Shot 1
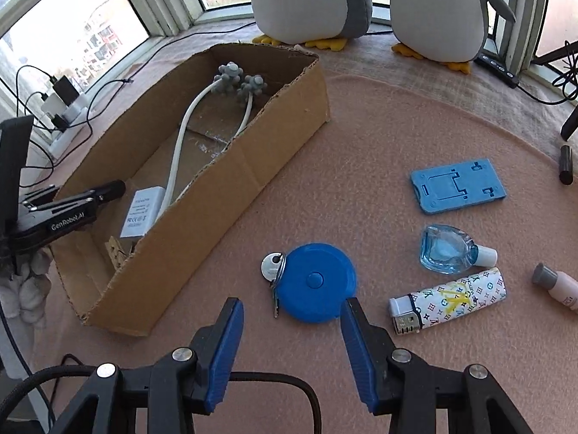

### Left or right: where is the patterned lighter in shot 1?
right

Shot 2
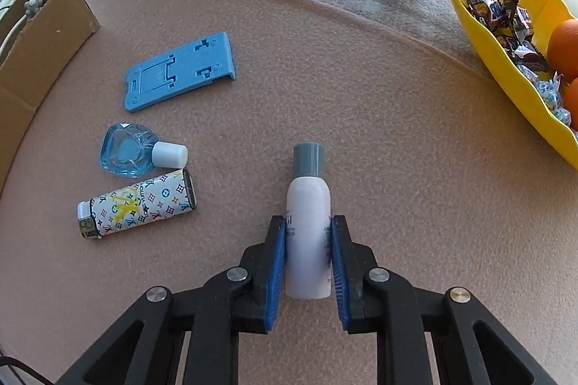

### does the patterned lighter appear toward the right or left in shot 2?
left

